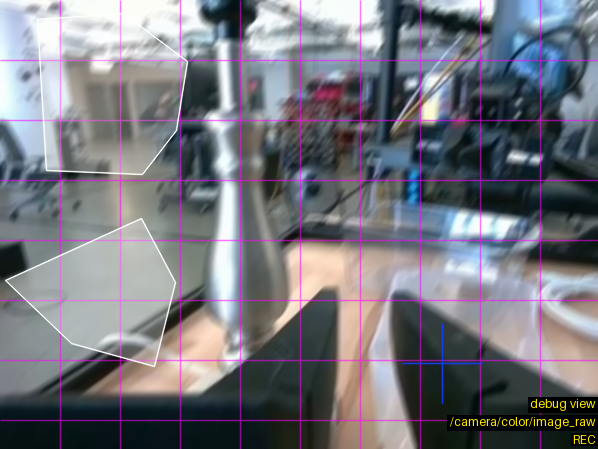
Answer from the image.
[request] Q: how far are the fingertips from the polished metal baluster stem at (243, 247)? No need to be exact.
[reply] My estimate: 7 in.
